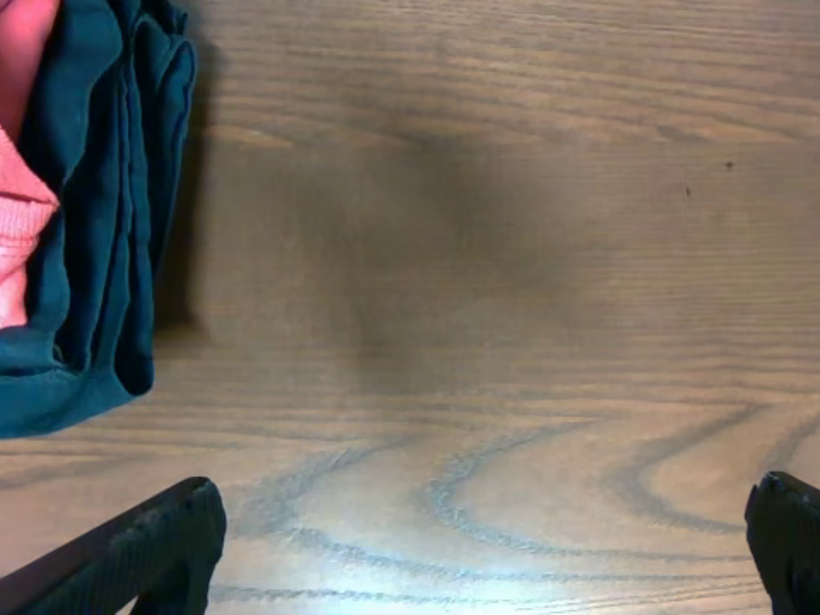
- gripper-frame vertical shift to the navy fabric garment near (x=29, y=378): down by 1.9 inches
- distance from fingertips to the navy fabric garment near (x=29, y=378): 8.6 inches
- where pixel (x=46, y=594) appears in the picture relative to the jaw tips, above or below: below
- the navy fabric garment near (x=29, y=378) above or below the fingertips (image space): above
